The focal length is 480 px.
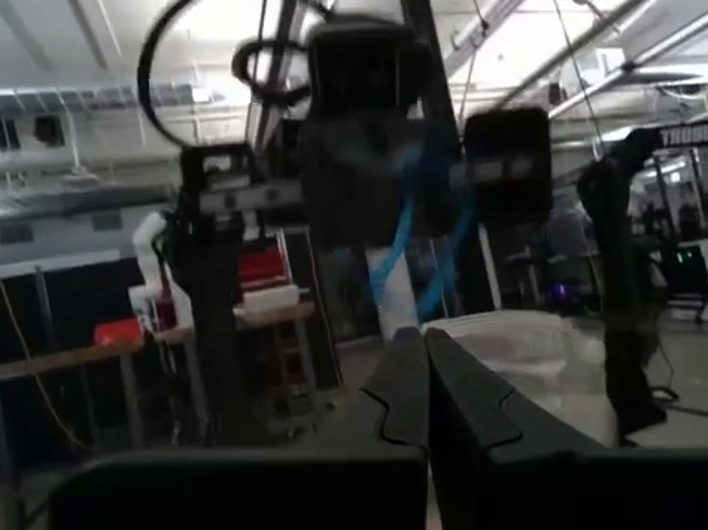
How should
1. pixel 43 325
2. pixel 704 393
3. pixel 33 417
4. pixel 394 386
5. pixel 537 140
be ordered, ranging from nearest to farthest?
1. pixel 394 386
2. pixel 537 140
3. pixel 704 393
4. pixel 33 417
5. pixel 43 325

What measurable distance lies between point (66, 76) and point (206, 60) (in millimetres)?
1011

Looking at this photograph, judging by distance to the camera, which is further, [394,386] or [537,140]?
[537,140]

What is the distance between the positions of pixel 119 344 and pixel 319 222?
8.667 feet

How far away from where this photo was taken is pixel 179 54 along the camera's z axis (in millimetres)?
3586

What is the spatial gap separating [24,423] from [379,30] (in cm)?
388.9

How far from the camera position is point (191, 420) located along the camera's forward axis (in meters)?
3.215

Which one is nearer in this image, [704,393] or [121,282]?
[704,393]

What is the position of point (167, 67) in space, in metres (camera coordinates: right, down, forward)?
(-1.378, -1.467, 3.667)

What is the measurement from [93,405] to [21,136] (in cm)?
237.7

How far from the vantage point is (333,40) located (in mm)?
243

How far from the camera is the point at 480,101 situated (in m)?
4.412

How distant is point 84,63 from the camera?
3646 millimetres

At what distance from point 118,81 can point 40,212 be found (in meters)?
1.823

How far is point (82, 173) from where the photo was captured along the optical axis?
4.395 metres

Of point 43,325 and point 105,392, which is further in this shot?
point 43,325

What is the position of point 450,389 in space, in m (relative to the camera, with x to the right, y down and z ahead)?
(0.016, 0.020, 0.077)

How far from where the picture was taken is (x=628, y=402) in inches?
28.64

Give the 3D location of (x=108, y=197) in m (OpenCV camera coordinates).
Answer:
(-2.336, -0.646, 4.739)

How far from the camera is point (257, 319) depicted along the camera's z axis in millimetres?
2666

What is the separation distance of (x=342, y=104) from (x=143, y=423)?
2824 mm

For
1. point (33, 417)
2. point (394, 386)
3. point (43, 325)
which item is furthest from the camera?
point (43, 325)

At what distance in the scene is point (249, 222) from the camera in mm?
249
